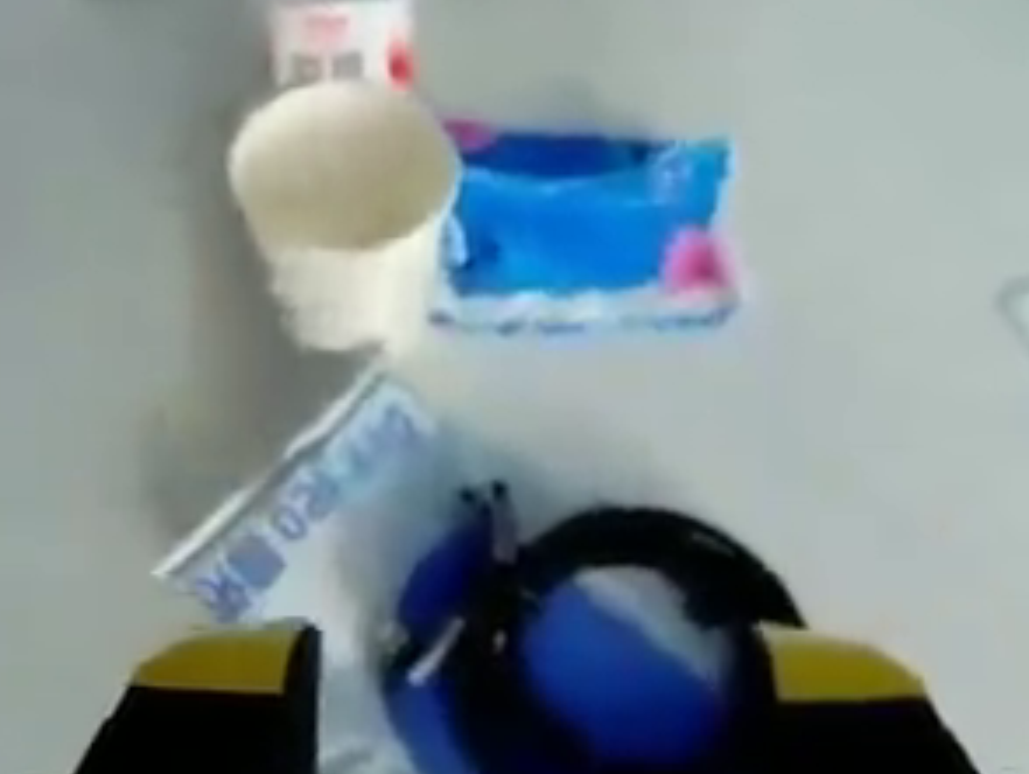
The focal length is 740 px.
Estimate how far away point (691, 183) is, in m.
0.297
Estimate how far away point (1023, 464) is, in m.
0.277
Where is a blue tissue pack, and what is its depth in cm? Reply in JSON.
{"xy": [579, 232], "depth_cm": 29.4}
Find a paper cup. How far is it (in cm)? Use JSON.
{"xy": [337, 169], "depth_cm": 23.2}
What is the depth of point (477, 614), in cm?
18.7
